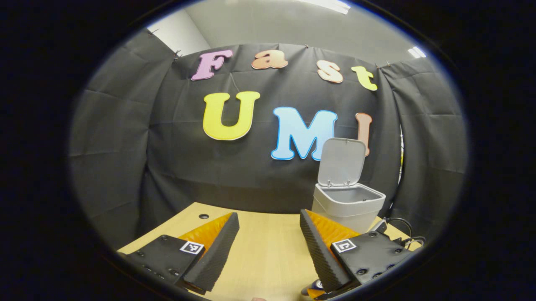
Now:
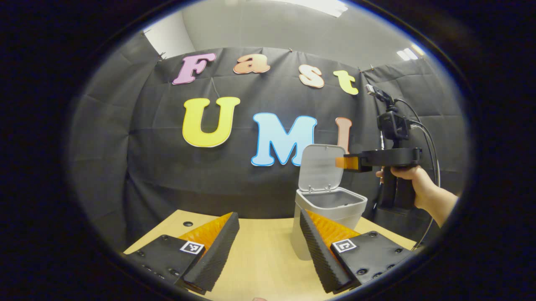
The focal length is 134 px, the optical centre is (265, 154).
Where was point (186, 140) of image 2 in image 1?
[207, 133]
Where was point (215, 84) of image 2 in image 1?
[234, 79]
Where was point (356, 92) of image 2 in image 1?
[375, 88]
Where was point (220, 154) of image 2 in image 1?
[241, 147]
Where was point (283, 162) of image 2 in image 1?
[303, 156]
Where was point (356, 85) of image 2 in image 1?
[374, 81]
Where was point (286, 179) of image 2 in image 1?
[306, 173]
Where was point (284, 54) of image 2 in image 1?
[300, 50]
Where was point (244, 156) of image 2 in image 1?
[264, 149]
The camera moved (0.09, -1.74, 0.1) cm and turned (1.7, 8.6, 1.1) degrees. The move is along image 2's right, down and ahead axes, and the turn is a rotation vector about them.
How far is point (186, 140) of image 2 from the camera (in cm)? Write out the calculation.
Same point in image 1: (207, 133)
Lens distortion: too large to triangulate
Depth by eye ~ 68.2 cm
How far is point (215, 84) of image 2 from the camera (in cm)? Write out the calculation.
Same point in image 1: (234, 79)
Lens distortion: too large to triangulate
Depth by eye ~ 70.9 cm
